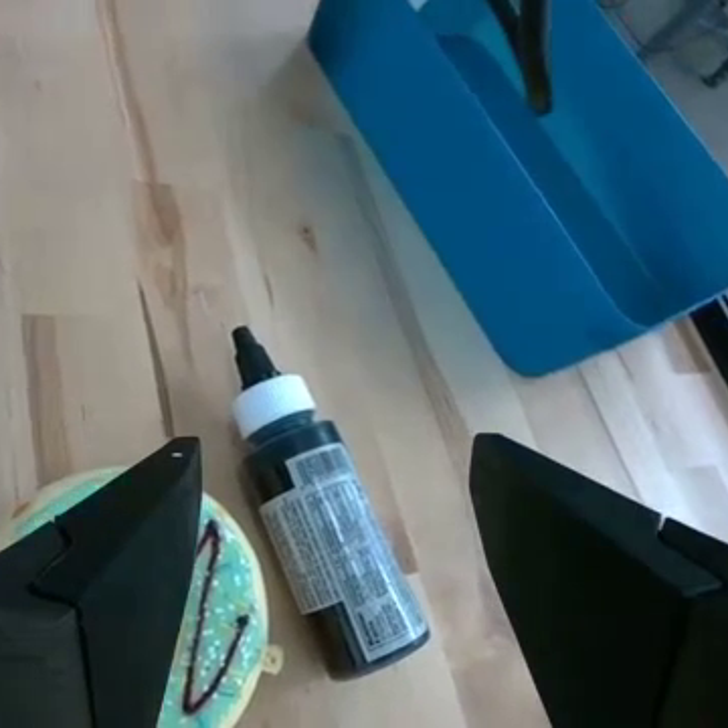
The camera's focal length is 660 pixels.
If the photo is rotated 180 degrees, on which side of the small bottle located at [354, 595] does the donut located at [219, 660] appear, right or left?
right
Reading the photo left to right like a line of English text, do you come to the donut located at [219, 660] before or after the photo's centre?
before
